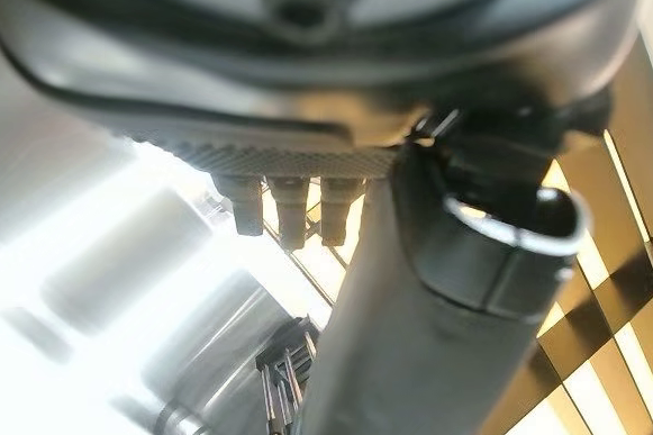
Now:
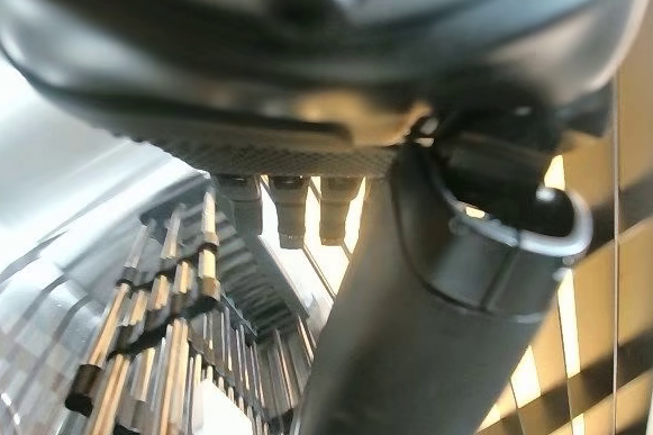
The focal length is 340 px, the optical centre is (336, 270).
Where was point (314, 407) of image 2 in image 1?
on the gripper
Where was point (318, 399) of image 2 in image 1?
on the gripper
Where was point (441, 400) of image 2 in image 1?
on the gripper
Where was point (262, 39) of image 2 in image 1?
on the gripper
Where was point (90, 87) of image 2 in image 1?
on the gripper
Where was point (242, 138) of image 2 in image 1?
on the gripper
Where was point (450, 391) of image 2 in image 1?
on the gripper
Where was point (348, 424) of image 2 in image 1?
on the gripper
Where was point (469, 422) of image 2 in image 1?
on the gripper
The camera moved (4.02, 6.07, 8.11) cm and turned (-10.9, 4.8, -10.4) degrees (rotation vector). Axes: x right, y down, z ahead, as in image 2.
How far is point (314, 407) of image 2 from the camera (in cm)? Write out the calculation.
Same point in image 1: it moves with the camera, so can't triangulate
Depth: about 7.6 cm
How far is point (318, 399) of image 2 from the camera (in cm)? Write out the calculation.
Same point in image 1: it moves with the camera, so can't triangulate
Depth: about 7.5 cm
